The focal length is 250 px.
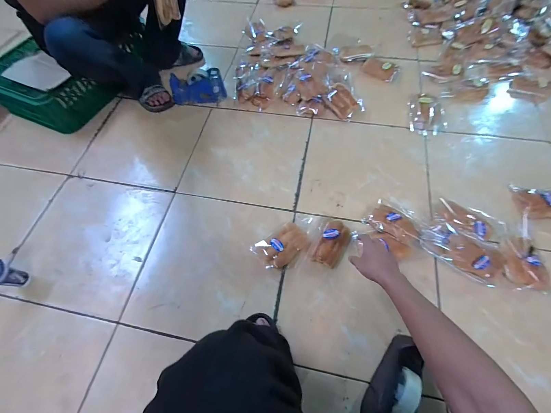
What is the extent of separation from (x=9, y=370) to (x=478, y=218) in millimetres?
1299

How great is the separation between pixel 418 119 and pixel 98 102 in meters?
1.29

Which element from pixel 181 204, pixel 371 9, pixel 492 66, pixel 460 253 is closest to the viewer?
pixel 460 253

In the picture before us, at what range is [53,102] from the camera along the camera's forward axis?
909 millimetres

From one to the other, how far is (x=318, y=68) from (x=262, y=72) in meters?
0.22

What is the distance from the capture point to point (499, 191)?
0.80 metres

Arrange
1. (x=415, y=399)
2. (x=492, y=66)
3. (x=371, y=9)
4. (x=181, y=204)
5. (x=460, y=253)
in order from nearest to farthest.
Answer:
(x=415, y=399), (x=460, y=253), (x=181, y=204), (x=492, y=66), (x=371, y=9)

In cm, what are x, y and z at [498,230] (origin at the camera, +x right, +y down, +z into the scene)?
(62.7, 6.8, 71.6)

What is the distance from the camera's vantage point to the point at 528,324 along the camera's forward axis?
0.62 meters

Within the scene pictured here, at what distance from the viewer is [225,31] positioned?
48.82 inches

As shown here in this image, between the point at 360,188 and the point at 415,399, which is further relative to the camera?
the point at 360,188

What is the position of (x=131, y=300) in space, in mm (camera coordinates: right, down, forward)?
(-396, 258, 700)

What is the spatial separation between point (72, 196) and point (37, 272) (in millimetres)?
264

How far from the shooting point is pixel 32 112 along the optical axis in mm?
1016

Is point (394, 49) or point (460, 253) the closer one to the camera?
point (460, 253)

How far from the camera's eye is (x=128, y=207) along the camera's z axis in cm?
83.5

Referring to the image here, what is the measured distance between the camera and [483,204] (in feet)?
2.56

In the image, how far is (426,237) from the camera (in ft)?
2.27

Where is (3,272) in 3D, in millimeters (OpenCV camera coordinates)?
(-709, 172, 661)

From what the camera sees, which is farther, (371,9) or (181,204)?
(371,9)

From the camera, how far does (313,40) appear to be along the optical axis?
1205 mm

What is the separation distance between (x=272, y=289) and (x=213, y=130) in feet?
2.09

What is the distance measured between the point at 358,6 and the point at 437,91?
0.70 metres
